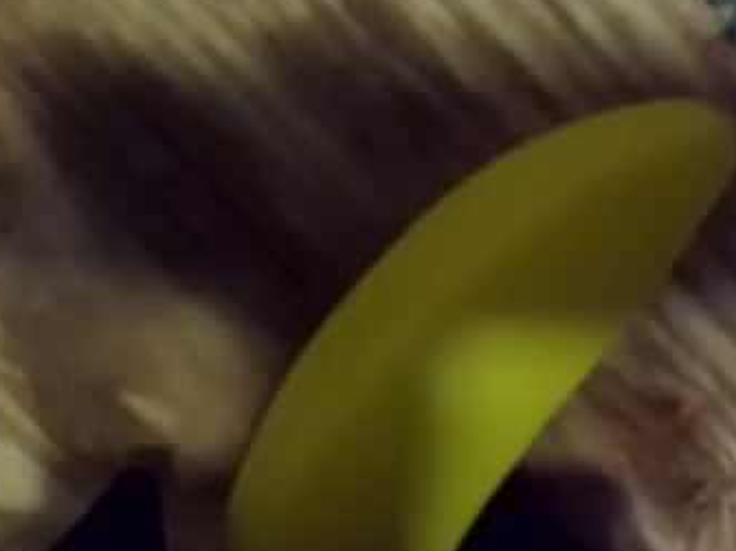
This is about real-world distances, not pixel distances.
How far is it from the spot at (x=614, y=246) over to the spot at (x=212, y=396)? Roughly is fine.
around 7 centimeters

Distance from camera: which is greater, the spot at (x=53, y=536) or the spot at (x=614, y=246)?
the spot at (x=53, y=536)

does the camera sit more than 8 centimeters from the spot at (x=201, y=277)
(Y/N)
Y

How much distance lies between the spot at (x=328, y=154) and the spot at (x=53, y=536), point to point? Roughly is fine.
around 9 centimeters

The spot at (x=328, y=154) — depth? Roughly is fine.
around 12 centimeters

